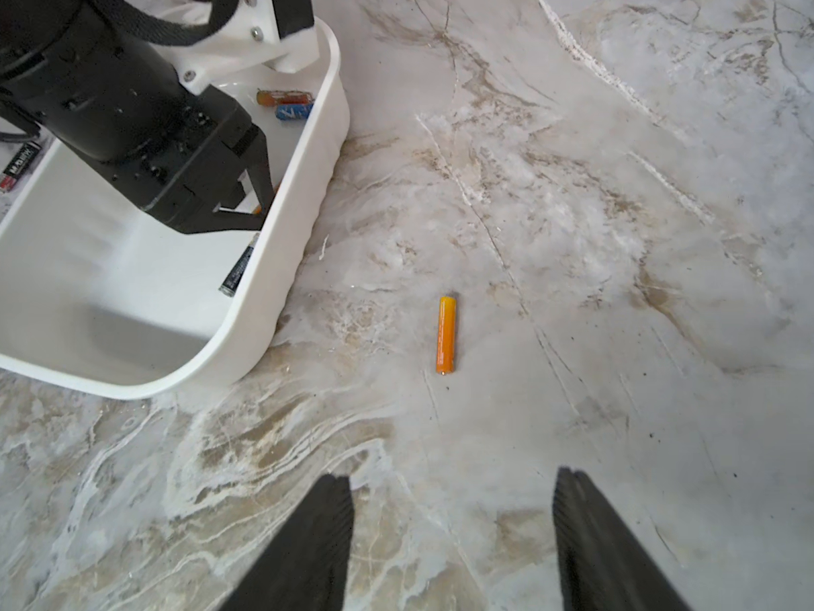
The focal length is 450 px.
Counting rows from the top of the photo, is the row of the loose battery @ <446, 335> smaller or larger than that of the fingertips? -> smaller
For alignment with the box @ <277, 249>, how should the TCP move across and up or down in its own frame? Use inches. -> left by 4.0 inches, then down by 1.2 inches
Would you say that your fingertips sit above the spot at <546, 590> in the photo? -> yes
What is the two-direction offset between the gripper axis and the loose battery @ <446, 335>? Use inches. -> left by 0.3 inches, then down by 3.1 inches
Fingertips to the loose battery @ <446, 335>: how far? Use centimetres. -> 17.2 centimetres
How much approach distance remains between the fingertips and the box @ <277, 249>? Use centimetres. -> 16.1 centimetres
